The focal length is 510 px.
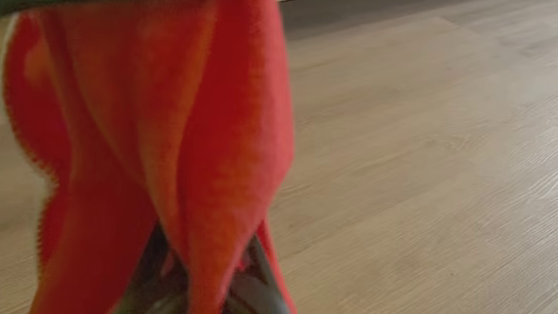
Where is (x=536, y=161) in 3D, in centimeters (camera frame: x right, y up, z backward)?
(51.3, -0.7, -111.7)

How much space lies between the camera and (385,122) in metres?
1.147

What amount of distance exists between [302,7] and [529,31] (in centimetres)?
71.9

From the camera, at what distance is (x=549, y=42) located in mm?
1640

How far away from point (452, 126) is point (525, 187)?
0.657 feet

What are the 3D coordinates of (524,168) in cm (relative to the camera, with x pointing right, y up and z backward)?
(47.6, -2.1, -108.5)

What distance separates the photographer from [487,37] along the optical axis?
1.620 metres

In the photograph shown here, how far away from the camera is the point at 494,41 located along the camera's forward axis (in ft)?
5.246

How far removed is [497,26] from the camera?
1.703m

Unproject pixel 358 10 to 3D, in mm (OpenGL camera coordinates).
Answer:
(249, 468, -1655)

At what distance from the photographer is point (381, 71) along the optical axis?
52.81 inches

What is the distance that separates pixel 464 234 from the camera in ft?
2.973

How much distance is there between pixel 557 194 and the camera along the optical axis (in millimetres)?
1035

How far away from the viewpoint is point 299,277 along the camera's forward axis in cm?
77.0
